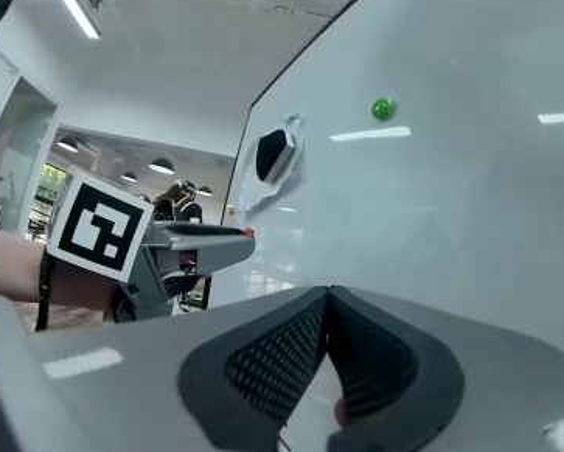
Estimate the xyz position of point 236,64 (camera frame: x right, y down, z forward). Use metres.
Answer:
(-0.806, -2.444, 3.122)

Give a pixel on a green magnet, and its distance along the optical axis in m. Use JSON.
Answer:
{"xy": [382, 109], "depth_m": 0.234}

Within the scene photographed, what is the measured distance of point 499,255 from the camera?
0.409 ft

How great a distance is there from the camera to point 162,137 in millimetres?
3209

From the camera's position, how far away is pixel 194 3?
2.045m

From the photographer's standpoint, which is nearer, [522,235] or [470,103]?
[522,235]

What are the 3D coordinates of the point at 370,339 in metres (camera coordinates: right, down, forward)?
(0.029, 0.041, 0.077)

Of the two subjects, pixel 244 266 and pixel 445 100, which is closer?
pixel 445 100

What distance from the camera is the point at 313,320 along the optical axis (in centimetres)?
9.7

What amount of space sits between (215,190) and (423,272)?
492.7cm

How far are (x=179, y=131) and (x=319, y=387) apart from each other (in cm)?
370.0

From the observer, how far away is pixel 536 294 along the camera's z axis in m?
0.099

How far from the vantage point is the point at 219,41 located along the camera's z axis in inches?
104.83

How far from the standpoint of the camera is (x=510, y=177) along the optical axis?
0.387 feet

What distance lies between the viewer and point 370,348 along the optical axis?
0.077m

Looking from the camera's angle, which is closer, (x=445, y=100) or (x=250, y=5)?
(x=445, y=100)

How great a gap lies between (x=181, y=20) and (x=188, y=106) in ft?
4.030

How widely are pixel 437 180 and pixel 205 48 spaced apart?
3902 mm
